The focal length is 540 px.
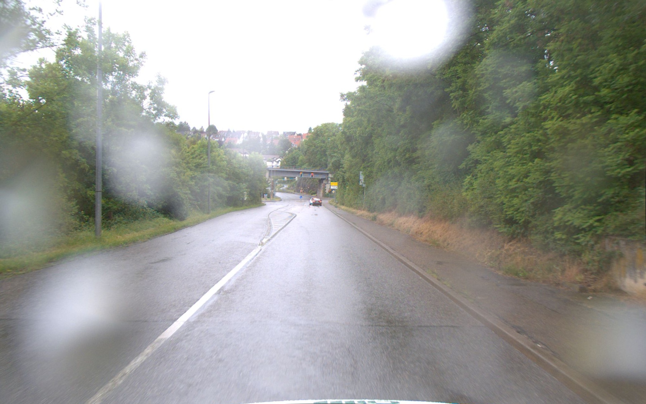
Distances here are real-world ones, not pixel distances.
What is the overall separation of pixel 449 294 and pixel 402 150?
22.6 metres

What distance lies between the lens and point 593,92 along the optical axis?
11143mm

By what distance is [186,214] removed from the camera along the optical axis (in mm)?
35479

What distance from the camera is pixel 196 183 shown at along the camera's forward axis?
150 feet

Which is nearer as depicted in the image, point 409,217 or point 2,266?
point 2,266

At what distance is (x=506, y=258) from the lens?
42.3ft

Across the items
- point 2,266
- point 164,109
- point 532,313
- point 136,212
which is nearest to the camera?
point 532,313

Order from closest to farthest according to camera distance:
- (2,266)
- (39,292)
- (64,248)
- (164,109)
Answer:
(39,292) < (2,266) < (64,248) < (164,109)

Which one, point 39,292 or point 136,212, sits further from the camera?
point 136,212

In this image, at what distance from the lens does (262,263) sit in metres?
12.4

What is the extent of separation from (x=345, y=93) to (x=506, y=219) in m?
18.9

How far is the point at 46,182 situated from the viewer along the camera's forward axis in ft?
62.6

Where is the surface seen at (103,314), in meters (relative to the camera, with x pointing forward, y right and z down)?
(7.13, -2.95, 1.45)

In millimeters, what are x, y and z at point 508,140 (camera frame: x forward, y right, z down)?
(14093, 4676, -1441)

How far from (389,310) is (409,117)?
2201cm

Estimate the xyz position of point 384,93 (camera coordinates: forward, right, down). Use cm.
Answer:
(3167, 328, -587)

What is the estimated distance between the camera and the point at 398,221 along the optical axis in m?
30.4

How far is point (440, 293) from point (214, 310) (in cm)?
376

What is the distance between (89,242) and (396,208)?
67.9 feet

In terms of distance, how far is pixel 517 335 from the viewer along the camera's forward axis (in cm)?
601

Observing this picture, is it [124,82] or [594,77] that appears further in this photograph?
[124,82]

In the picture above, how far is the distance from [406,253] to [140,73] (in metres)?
15.4

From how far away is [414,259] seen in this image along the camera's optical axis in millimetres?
13074
